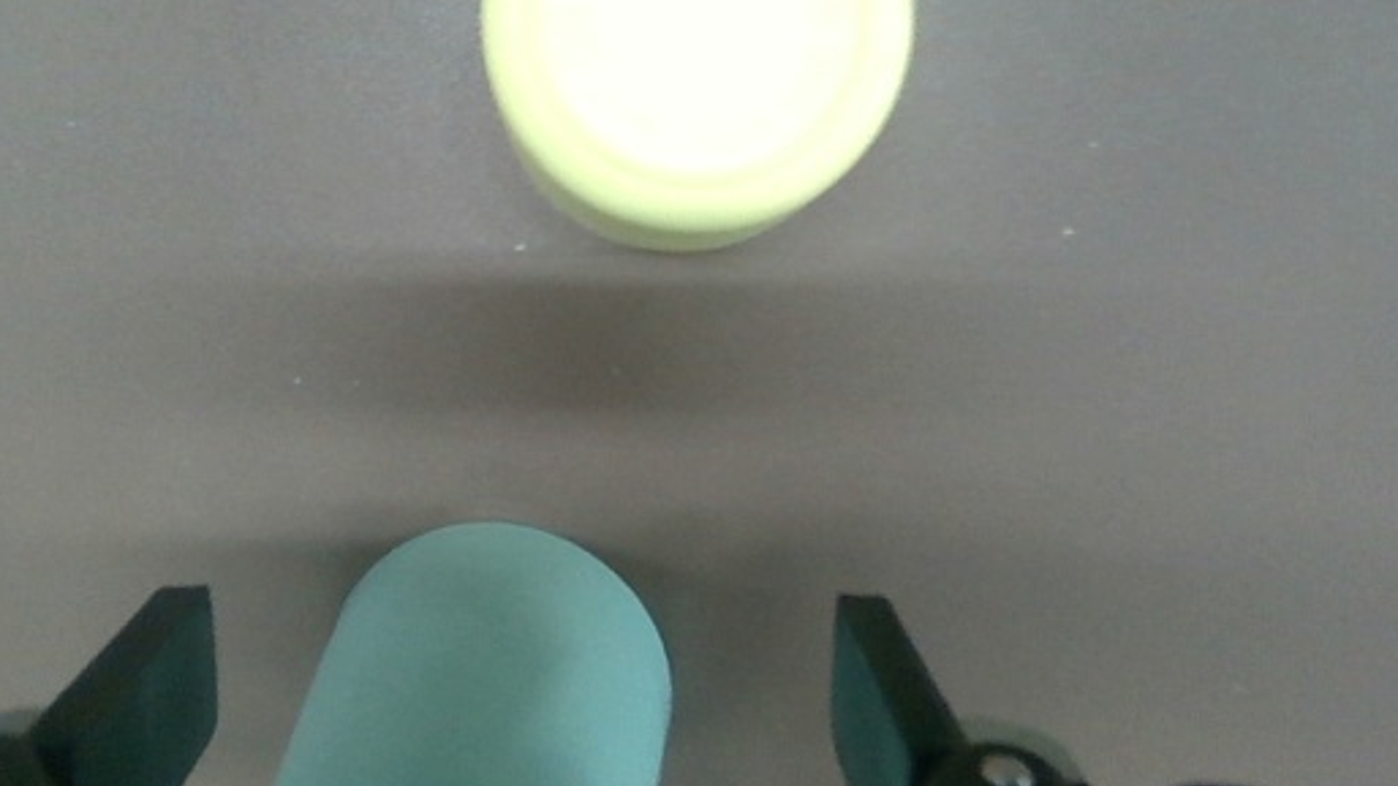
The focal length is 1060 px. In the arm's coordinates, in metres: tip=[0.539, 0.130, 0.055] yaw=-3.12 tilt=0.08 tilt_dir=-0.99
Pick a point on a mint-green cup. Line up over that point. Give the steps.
Mint-green cup: at (493, 694)
Spot straight below the gripper: (565, 504)
Offset right in the image ≈ -0.007 m
Offset up in the image ≈ -0.014 m
Image right, in the arm's axes = (cos(yaw), sin(yaw)) = (cos(-3.12), sin(-3.12)) = (-1.000, -0.022)
Image up, in the arm's axes = (-sin(yaw), cos(yaw)) = (0.022, -1.000)
Move = offset right × image right + offset up × image up = -0.007 × (-1.000, -0.022) + (-0.014) × (0.022, -1.000) = (0.007, 0.014) m
Target = tip + move = (0.539, 0.130) + (0.007, 0.014) = (0.546, 0.144) m
Length of the move = √(0.007² + 0.014²) = 0.016 m
Already lined up (within 0.02 m)? 0.016 < 0.02, so yes
